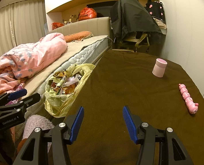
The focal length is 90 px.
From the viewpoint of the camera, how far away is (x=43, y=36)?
2043 millimetres

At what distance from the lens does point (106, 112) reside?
0.677 ft

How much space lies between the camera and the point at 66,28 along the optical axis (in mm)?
1401

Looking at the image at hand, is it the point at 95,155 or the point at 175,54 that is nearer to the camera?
the point at 95,155

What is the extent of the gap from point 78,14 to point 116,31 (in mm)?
1403

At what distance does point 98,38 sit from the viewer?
1060mm

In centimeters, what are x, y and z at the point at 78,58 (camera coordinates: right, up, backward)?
(-16.9, 17.3, -60.1)

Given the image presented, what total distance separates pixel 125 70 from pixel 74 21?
216.6cm

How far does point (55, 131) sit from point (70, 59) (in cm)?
54.9

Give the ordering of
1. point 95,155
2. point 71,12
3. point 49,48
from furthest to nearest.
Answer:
1. point 71,12
2. point 49,48
3. point 95,155

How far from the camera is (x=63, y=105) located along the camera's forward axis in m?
0.267

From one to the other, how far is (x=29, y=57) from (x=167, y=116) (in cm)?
63.8

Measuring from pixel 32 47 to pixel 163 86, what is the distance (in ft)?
2.556

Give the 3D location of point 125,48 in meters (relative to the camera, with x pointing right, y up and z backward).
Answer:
(0.461, 0.659, -1.604)

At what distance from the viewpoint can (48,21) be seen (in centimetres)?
145.0

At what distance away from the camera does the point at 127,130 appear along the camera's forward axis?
0.534ft

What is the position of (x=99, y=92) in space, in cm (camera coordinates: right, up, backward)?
(-0.9, -3.1, -26.1)

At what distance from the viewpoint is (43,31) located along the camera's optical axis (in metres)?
1.977

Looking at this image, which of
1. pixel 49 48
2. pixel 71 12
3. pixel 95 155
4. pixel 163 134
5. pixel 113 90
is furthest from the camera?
pixel 71 12

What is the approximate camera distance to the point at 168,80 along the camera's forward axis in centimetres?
29.6

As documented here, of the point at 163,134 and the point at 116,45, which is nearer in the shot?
the point at 163,134

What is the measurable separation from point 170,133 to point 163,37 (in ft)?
5.333
